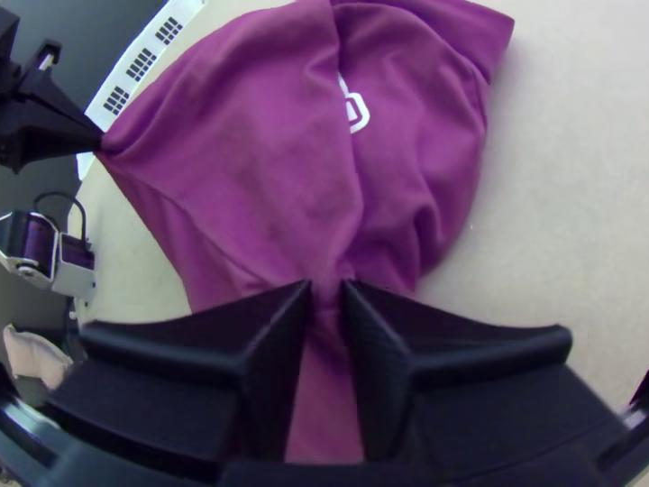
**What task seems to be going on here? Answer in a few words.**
Folding or handling a garment

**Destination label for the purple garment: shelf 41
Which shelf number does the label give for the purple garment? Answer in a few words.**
Shelf 41

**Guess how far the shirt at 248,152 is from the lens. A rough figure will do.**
about 5 inches

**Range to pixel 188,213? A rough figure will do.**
about 6 inches

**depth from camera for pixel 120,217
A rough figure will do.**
about 13 inches

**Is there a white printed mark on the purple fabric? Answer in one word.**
Yes

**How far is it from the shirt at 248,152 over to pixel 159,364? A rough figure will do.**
about 4 inches

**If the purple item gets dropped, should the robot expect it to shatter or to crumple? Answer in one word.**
Crumple

